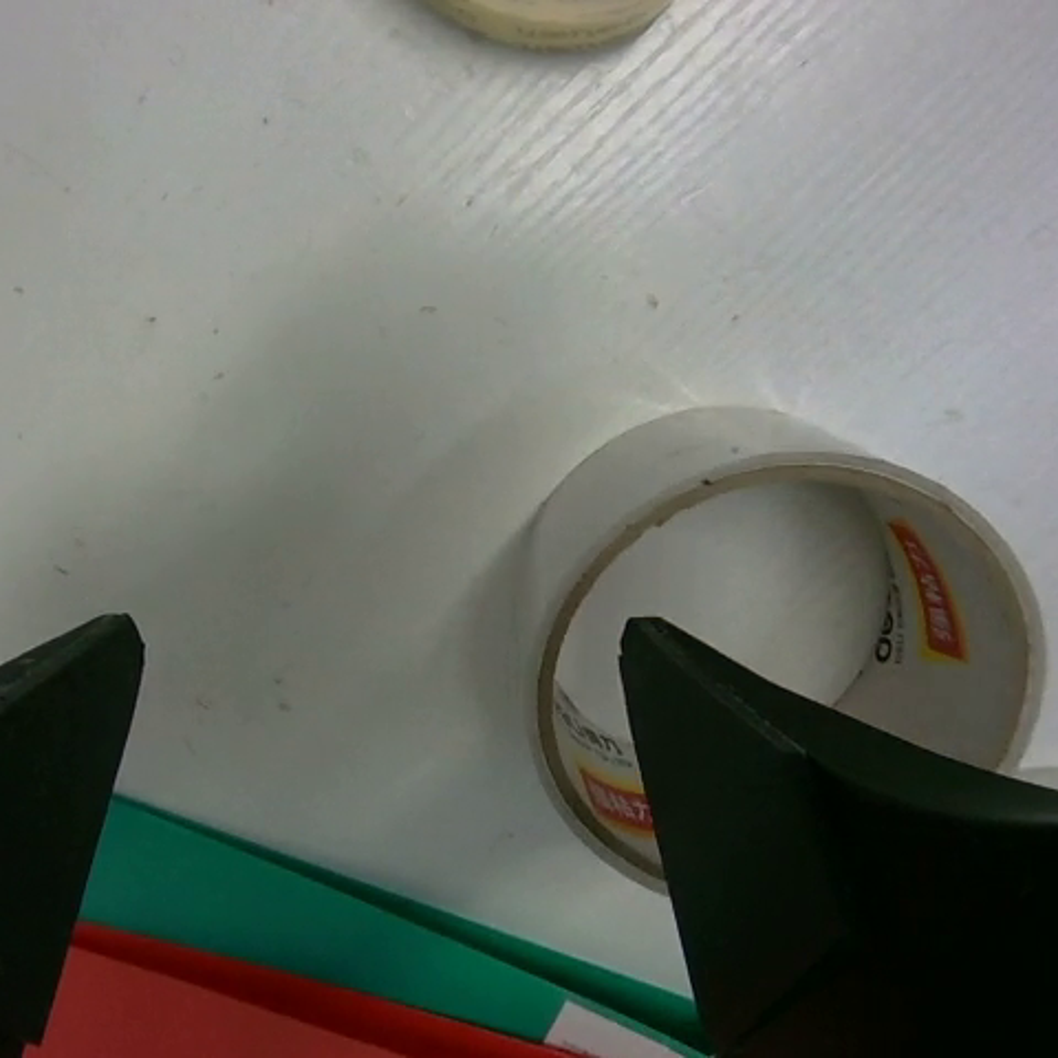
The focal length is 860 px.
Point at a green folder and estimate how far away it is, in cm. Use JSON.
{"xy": [173, 880], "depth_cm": 21.3}
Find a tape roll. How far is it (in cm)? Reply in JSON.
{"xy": [946, 682], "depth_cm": 16.1}
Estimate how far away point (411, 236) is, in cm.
16.6
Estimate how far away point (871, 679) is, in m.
0.184
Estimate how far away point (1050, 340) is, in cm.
16.4
